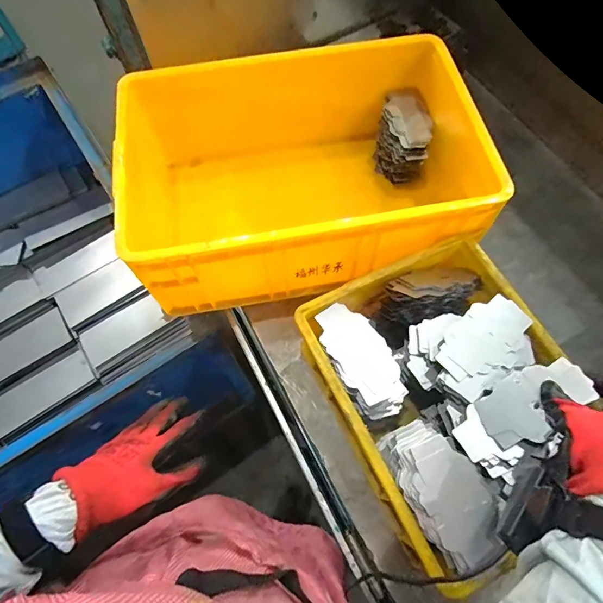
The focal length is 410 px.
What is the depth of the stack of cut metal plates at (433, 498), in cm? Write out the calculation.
Opposite edges: (410, 422), (488, 564)
Physical size: about 16.8 cm
Size in the image = sqrt((488 - 410)^2 + (564 - 422)^2) = 162 px
Depth = focal length * physical size / size in the image = 410 * 16.8 / 162 = 42.5 cm
